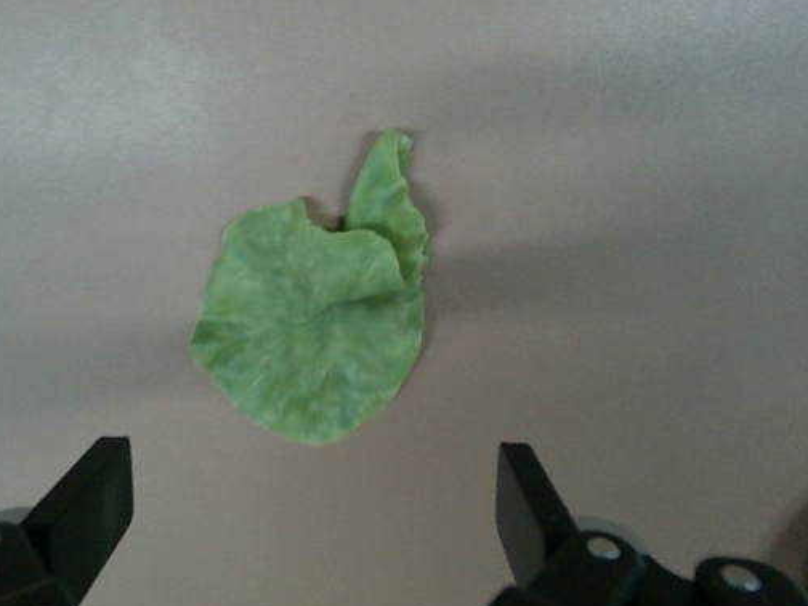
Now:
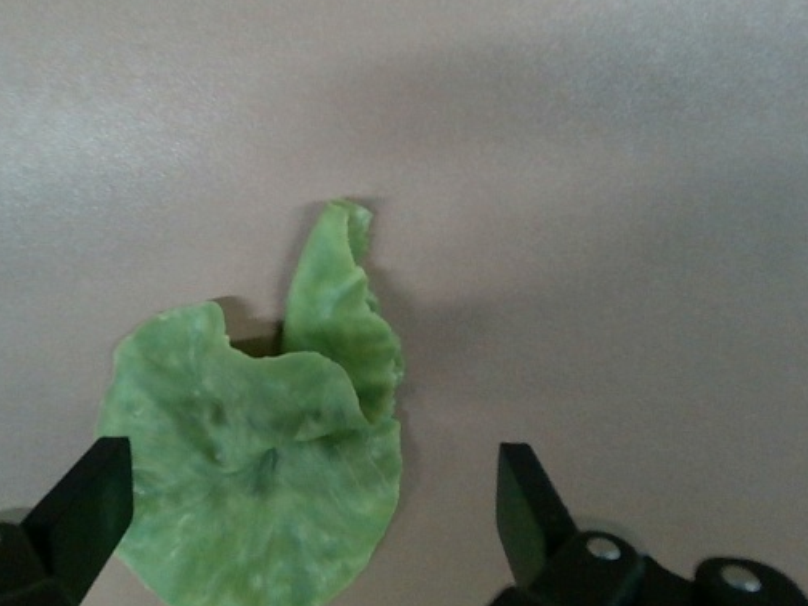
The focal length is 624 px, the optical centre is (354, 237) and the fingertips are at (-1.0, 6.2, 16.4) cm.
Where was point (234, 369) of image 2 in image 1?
[311, 244]
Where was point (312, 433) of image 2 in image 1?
[364, 293]
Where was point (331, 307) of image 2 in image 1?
[381, 204]
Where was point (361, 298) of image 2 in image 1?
[403, 199]
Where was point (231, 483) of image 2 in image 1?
[300, 332]
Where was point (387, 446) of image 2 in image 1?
[414, 309]
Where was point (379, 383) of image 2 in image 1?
[412, 261]
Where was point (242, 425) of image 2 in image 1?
[314, 286]
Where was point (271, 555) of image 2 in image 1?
[326, 387]
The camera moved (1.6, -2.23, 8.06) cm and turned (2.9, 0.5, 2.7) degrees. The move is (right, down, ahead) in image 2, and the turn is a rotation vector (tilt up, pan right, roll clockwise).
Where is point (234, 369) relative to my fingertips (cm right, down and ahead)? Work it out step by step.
Same point in image 1: (311, 244)
Lens distortion: small
Corrected for the turn = (311, 244) rotated by (-2.9, -0.5, -2.7) degrees = (307, 278)
Disparity in y = 278 - 369 = -91 px
Pixels from centre = 278 - 237 = 41 px
Depth = (focal length * move down - pixels from centre * move ahead) / disparity = (624 * (-2.23) - 41 * 8.06) / (-91) = (-1391.52 - 330.46) / (-91) = -1721.98 / (-91) = 18.9 cm
Right of the camera = (x - centre x) * depth / focal length = (234 - 354) * 18.9 / 624 = -3.6 cm
Down from the camera = (y - centre y) * depth / focal length = (369 - 237) * 18.9 / 624 = 4.0 cm
Offset = (right, down, depth) - fingertips = (-3.6, 4.0, 18.9) - (-1.0, 6.2, 16.4) = (-2.6, -2.2, 2.5) cm
Would closing now pinch that exact spot? no
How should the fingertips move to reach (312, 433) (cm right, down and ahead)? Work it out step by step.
Same point in image 1: (364, 293)
Lens distortion: small
Corrected for the turn = (364, 293) rotated by (-2.9, -0.5, -2.7) degrees = (362, 325)
Disparity in y = 325 - 433 = -108 px
Pixels from centre = 325 - 237 = 88 px
Depth = (focal length * move down - pixels from centre * move ahead) / disparity = (624 * (-2.23) - 88 * 8.06) / (-108) = (-1391.52 - 709.28) / (-108) = -2100.8 / (-108) = 19.5 cm
Right of the camera = (x - centre x) * depth / focal length = (312 - 354) * 19.5 / 624 = -1.3 cm
Down from the camera = (y - centre y) * depth / focal length = (433 - 237) * 19.5 / 624 = 6.1 cm
Offset = (right, down, depth) - fingertips = (-1.3, 6.1, 19.5) - (-1.0, 6.2, 16.4) = (-0.3, -0.1, 3.1) cm
Would closing now pinch that exact spot? no
